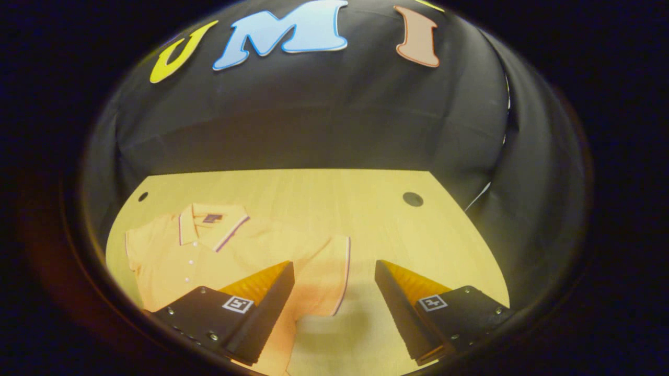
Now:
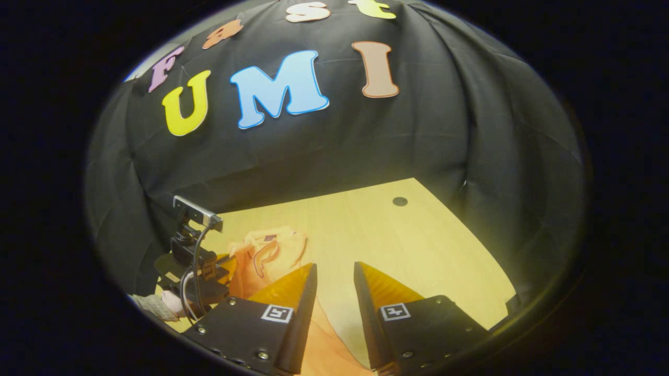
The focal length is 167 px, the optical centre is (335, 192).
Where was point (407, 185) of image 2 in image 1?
[422, 179]
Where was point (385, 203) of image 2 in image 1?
[393, 198]
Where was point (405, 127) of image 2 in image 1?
[438, 105]
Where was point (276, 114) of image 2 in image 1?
[265, 51]
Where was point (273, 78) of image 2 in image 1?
[280, 18]
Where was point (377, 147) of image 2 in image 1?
[395, 120]
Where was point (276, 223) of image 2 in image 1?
[227, 203]
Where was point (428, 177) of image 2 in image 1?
[448, 176]
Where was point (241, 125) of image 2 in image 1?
[216, 66]
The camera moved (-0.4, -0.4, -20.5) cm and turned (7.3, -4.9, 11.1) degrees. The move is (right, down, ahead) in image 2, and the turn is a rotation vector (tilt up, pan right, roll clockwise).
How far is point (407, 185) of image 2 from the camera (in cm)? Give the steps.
Same point in image 1: (422, 179)
Lens distortion: too large to triangulate
Depth by eye: about 65.6 cm
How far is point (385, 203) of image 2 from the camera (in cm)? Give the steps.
Same point in image 1: (393, 198)
Lens distortion: small
With the camera's turn undone = (393, 198) rotated by (-7.3, 4.9, -11.1) degrees = (412, 207)
Disparity in x = 412 - 385 = 27 px
Pixels from centre = 412 - 335 = 77 px
Depth = (focal length * move right - pixels from centre * move ahead) / disparity = (167 * (-0.4) - 77 * (-20.5)) / 27 = (-66.8 - (-1578.5)) / 27 = 1511.7 / 27 = 56.0 cm
